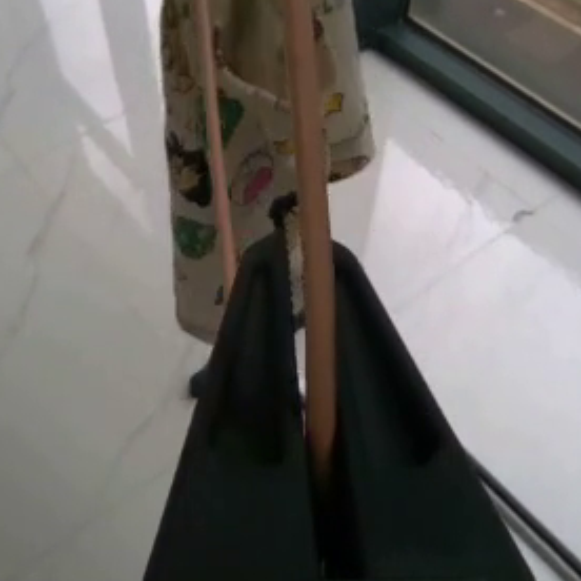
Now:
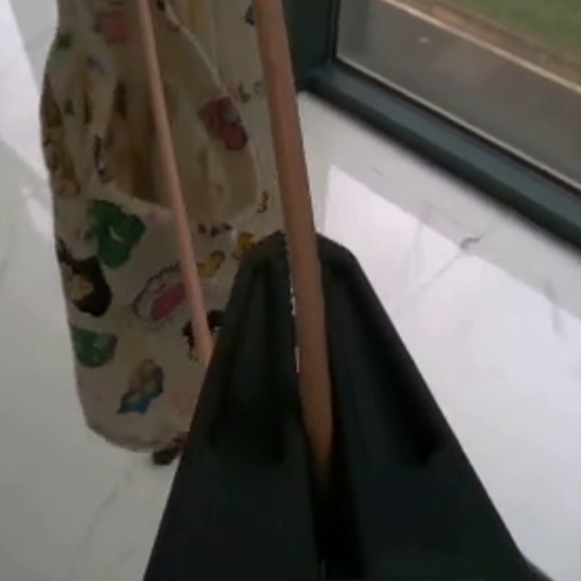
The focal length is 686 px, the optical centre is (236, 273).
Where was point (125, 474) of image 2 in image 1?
[161, 403]
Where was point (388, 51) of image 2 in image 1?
[462, 15]
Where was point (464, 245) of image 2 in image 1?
[517, 217]
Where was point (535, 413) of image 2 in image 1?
[570, 390]
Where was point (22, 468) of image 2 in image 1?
[64, 388]
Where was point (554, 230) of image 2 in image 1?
out of view
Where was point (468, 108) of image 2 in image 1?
[538, 80]
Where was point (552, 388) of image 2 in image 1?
out of view
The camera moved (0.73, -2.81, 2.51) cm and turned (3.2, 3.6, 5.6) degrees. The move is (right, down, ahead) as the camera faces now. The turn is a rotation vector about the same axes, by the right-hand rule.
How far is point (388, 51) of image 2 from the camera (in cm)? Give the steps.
In image 1: (462, 15)
Lens distortion: small
Corrected for the turn = (462, 15) rotated by (-3.2, -3.6, -5.6) degrees = (388, 44)
Shift in y = 44 - 51 = -7 px, too small to triangulate
Depth ≈ 162.4 cm
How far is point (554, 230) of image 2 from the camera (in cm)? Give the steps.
In image 1: out of view, so can't triangulate
Depth ≈ 143.9 cm
